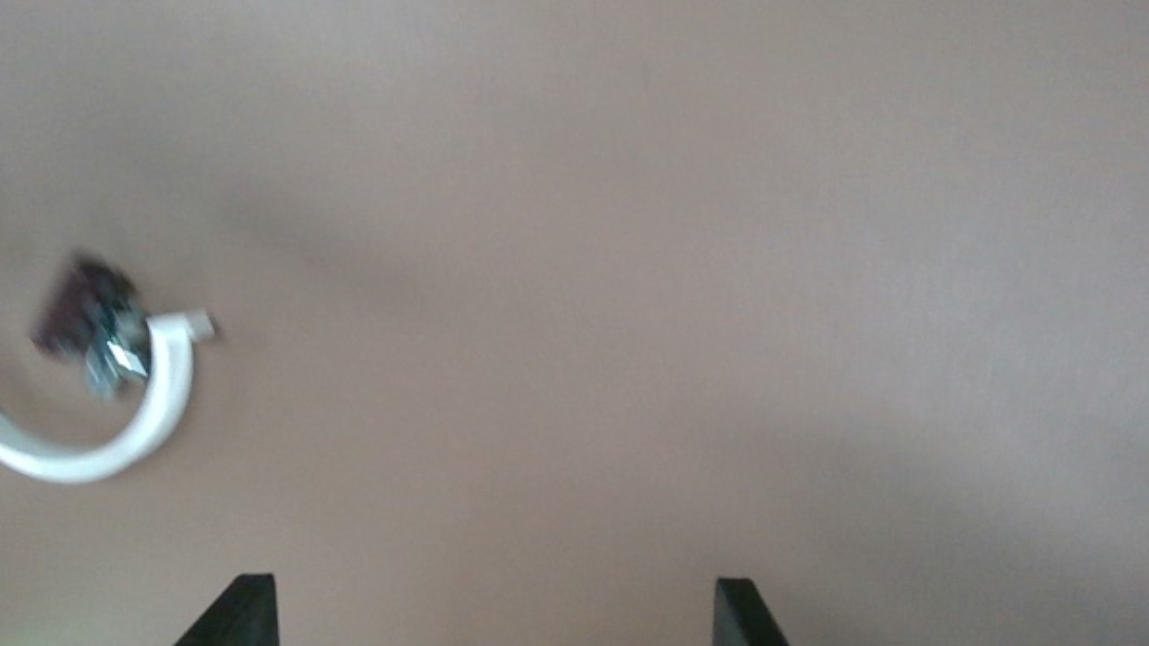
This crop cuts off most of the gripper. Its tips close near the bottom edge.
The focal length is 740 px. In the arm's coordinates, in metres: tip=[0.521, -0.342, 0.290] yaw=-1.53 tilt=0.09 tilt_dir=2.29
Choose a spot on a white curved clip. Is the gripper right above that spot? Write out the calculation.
White curved clip: pixel (52, 462)
Where the gripper would land: (559, 370)
Gap right in the picture ≈ -0.329 m
Gap up in the picture ≈ -0.057 m
Picture right, in the arm's axes = (cos(yaw), sin(yaw)) = (cos(-1.53), sin(-1.53)) = (0.041, -0.999)
Picture up, in the arm's axes = (-sin(yaw), cos(yaw)) = (0.999, 0.041)
Move = gap right * picture right + gap up * picture up = -0.329 * (0.041, -0.999) + (-0.057) * (0.999, 0.041) = (-0.070, 0.326) m
Target = tip + move = (0.521, -0.342) + (-0.070, 0.326) = (0.451, -0.016) m
Length of the move = sqrt((-0.070)^2 + 0.326^2) = 0.333 m
Lined up (within 0.02 m)? 0.333 >= 0.02, so no
